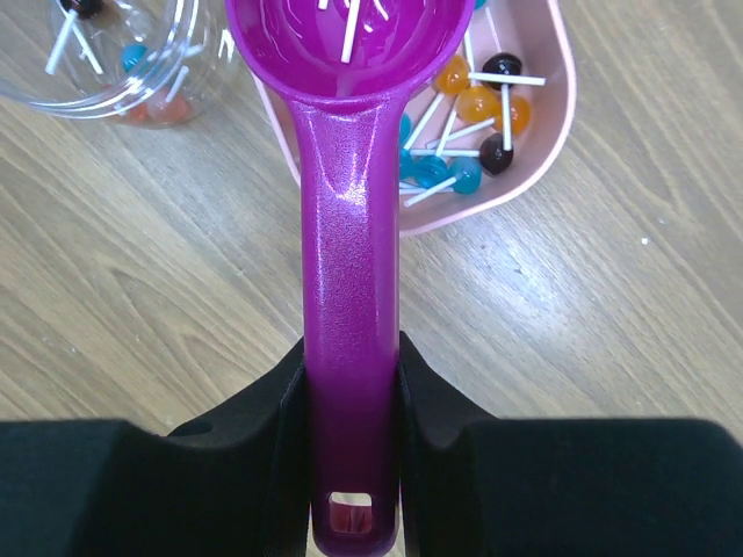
Operator: fingertips—the magenta scoop distance? Reply in plain English.
Robot: approx 7.9 cm
Operator: What's the distance between the gripper's fingertips and the scoop handle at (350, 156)? Reply in plain English.
Robot: About 7.2 cm.
Operator: The pink tray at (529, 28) right of the gripper? True or false?
Robot: True.
